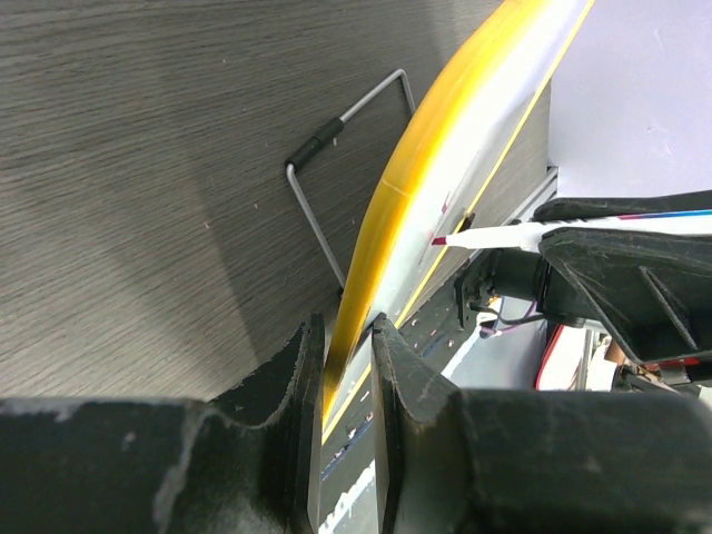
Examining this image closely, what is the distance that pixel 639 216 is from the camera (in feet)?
0.540

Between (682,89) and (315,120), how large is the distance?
1.952 ft

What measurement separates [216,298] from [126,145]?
9.3cm

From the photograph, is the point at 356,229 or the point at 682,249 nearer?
the point at 682,249

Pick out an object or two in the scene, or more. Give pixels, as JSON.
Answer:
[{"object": "wire stand", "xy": [316, 142]}]

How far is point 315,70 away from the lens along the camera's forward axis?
0.903ft

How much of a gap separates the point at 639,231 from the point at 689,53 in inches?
23.85

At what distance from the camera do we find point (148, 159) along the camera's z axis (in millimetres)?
202

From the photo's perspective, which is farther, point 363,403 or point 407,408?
point 363,403

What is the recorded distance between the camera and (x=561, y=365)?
960 millimetres

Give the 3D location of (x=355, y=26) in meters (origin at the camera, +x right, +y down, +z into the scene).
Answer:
(-0.001, -0.167, 0.297)

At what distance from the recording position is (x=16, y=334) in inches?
6.81

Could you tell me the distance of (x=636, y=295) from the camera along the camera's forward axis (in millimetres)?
176

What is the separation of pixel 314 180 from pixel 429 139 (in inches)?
8.05

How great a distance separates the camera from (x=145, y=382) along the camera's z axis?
22.1 centimetres

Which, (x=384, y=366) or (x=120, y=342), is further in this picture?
(x=120, y=342)

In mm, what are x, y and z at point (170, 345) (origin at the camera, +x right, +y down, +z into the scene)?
(-98, 40, 229)

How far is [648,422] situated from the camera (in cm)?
3.3
